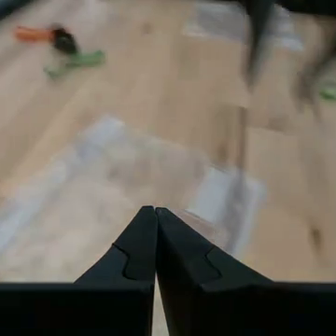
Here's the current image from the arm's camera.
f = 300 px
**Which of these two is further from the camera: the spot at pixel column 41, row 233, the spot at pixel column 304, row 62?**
the spot at pixel column 304, row 62

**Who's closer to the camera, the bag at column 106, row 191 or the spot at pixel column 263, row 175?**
the bag at column 106, row 191

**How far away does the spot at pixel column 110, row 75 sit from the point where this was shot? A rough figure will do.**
35 centimetres

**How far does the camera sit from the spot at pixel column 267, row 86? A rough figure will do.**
37 centimetres

